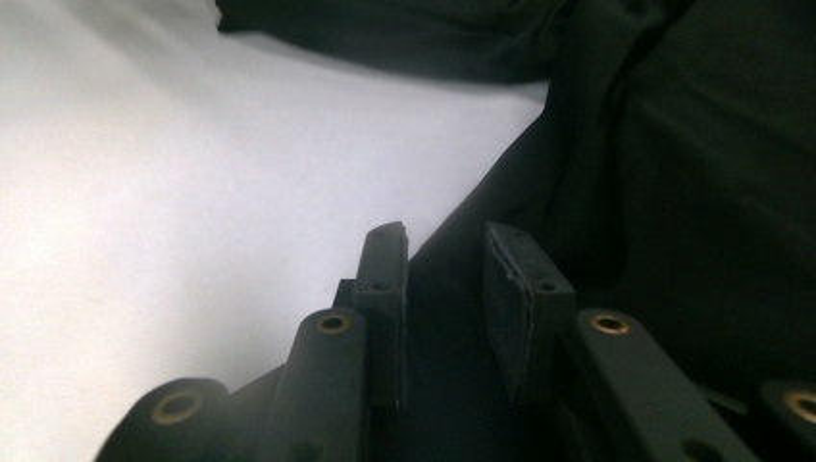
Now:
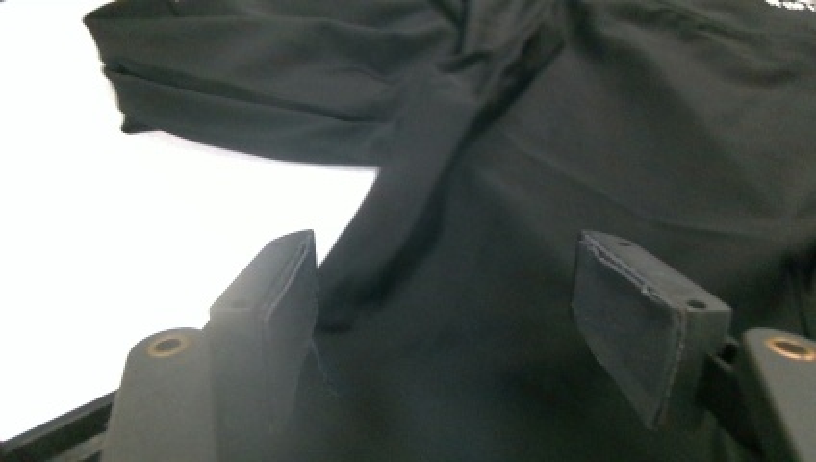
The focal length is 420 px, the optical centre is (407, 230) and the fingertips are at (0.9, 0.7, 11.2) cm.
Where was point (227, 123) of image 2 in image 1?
[332, 26]
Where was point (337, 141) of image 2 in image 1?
[457, 53]
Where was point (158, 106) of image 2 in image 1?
[265, 3]
